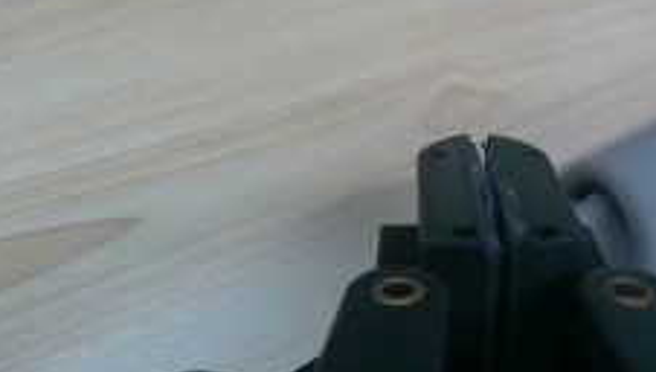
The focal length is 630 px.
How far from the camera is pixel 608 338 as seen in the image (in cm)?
6.1

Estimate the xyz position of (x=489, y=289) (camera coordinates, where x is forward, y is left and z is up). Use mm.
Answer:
(79, -21, -13)

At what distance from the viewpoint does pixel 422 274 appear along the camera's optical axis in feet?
0.247

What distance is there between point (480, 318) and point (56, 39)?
0.131 meters

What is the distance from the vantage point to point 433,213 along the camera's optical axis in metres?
0.084

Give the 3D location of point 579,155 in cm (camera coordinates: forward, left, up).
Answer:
(12.7, -5.3, 0.6)

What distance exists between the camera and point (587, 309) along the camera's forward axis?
67mm

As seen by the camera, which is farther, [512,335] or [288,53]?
[288,53]

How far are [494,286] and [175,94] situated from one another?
0.320ft

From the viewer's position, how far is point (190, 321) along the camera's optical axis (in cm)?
12.5

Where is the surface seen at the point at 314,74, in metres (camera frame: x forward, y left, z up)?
(0.152, 0.003, 0.027)

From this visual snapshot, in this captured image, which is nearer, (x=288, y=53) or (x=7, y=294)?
(x=7, y=294)

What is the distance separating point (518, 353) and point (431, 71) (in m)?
0.085

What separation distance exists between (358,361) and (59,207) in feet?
0.321

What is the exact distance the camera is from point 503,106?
5.58 inches

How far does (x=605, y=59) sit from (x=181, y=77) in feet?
0.335

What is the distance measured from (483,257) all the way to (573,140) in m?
0.071

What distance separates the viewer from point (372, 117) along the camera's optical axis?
144 mm

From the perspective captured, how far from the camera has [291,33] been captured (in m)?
0.158

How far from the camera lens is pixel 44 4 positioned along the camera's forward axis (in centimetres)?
17.1

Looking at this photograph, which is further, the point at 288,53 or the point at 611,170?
the point at 288,53

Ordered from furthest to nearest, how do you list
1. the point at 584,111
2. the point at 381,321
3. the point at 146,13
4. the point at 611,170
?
the point at 146,13
the point at 584,111
the point at 611,170
the point at 381,321

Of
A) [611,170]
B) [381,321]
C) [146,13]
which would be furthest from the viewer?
[146,13]
